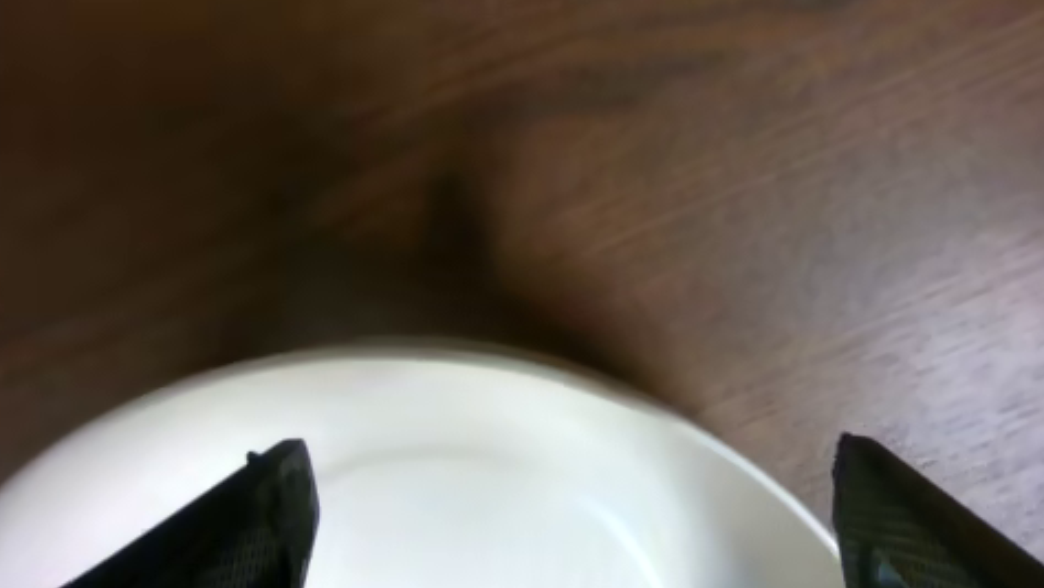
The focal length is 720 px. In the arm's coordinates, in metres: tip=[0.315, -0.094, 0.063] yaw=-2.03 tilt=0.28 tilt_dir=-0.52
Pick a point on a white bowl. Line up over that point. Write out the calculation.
White bowl: pixel (454, 507)
Going straight down, the gripper lands at: (553, 319)
Error right in the image ≈ -0.023 m
Error up in the image ≈ -0.047 m
Image right, in the arm's axes = (cos(yaw), sin(yaw)) = (cos(-2.03), sin(-2.03)) = (-0.443, -0.896)
Image up, in the arm's axes = (-sin(yaw), cos(yaw)) = (0.896, -0.443)
Move = error right × image right + error up × image up = -0.023 × (-0.443, -0.896) + (-0.047) × (0.896, -0.443) = (-0.032, 0.041) m
Target = tip + move = (0.315, -0.094) + (-0.032, 0.041) = (0.283, -0.053) m
Length of the move = √((-0.032)² + 0.041²) = 0.052 m
Lined up before moving (within 0.02 m)? 0.052 ≥ 0.02, so no
